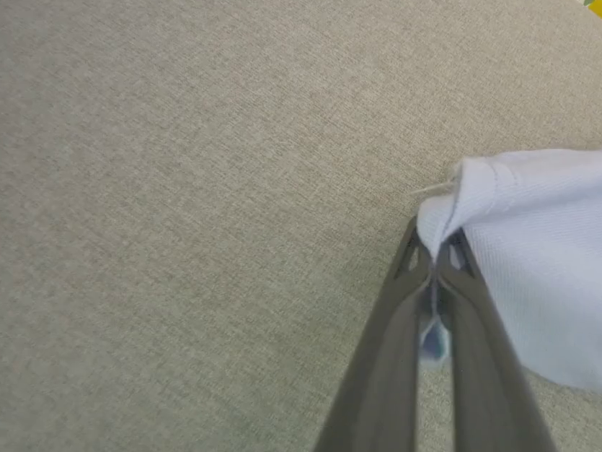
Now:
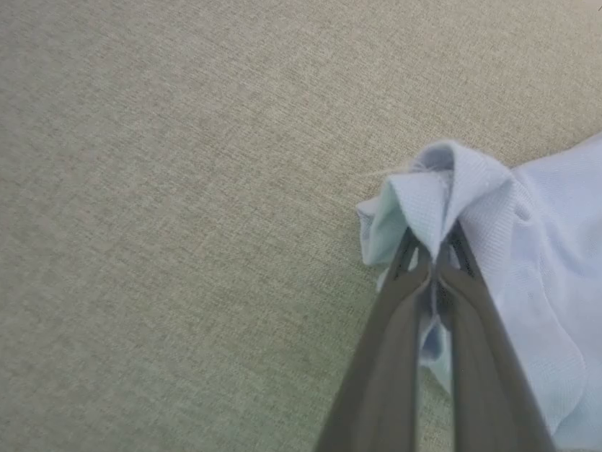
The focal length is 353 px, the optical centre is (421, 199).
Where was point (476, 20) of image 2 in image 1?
[528, 35]
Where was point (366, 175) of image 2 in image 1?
[441, 152]
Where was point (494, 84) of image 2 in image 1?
[542, 90]
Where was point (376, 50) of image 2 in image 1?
[448, 52]
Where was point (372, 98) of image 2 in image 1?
[445, 91]
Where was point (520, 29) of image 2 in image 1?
[564, 47]
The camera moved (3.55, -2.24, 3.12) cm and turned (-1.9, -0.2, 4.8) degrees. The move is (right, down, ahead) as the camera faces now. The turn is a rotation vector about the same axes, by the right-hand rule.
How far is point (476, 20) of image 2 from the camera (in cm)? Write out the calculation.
Same point in image 1: (528, 35)
Lens distortion: small
Corrected for the turn = (528, 35) rotated by (1.9, 0.2, -4.8) degrees = (516, 12)
Shift in x = 516 - 476 = 40 px
Pixels from centre = 516 - 421 = 95 px
Depth = (focal length * move right - pixels from centre * move ahead) / shift = (353 * 3.55 - 95 * 3.12) / 40 = (1253.15 - 296.4) / 40 = 956.75 / 40 = 23.9 cm
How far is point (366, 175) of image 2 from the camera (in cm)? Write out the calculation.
Same point in image 1: (441, 152)
Lens distortion: small
Corrected for the turn = (441, 152) rotated by (1.9, 0.2, -4.8) degrees = (438, 138)
Shift in x = 438 - 366 = 72 px
Pixels from centre = 438 - 421 = 17 px
Depth = (focal length * move right - pixels from centre * move ahead) / shift = (353 * 3.55 - 17 * 3.12) / 72 = (1253.15 - 53.04) / 72 = 1200.11 / 72 = 16.7 cm
